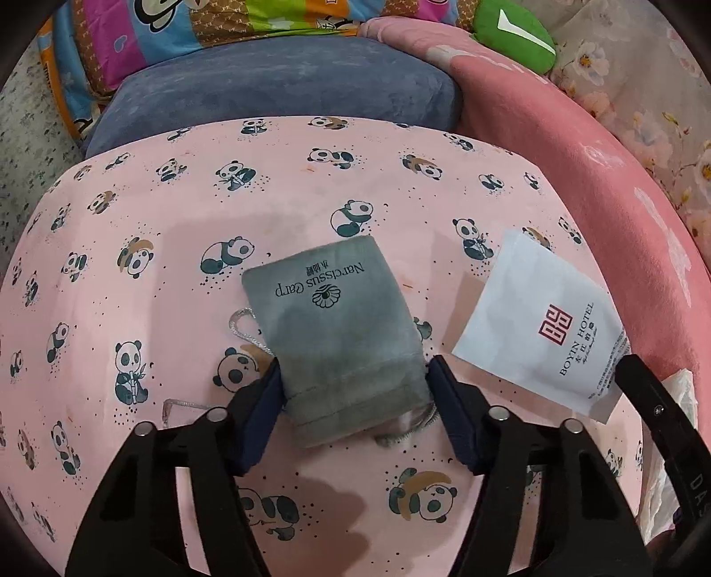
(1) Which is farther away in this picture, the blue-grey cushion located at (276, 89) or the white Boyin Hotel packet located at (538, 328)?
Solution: The blue-grey cushion
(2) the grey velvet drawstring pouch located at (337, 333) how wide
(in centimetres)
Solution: About 6.3 centimetres
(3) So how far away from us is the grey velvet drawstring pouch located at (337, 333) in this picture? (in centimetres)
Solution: About 12.0 centimetres
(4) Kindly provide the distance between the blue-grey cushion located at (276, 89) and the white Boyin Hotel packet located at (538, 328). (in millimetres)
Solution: About 429 millimetres
